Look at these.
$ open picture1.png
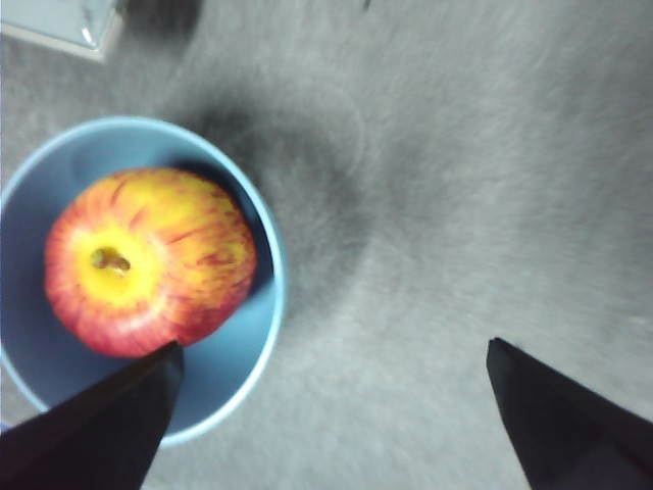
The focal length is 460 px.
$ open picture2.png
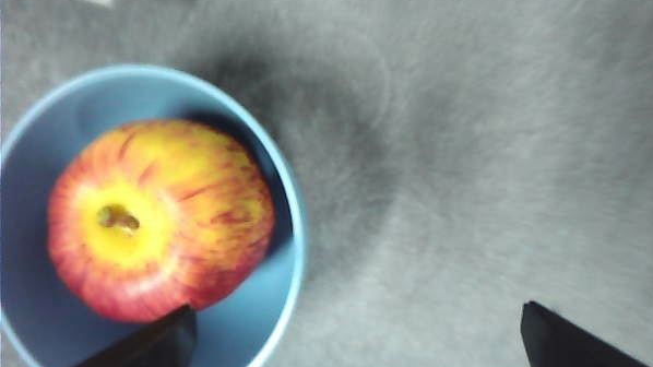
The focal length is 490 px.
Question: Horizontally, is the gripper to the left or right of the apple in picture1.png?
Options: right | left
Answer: right

